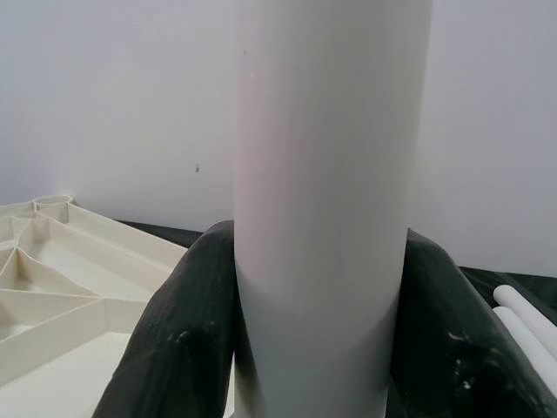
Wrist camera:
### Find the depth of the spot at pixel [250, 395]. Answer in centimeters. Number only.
7.1

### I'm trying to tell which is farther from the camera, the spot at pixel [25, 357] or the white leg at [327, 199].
spot at pixel [25, 357]

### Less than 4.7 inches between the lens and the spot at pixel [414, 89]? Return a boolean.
true

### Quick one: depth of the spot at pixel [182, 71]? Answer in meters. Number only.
0.472

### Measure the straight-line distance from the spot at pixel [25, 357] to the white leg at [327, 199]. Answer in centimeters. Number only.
28.1

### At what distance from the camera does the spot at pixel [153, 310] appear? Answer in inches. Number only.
2.4

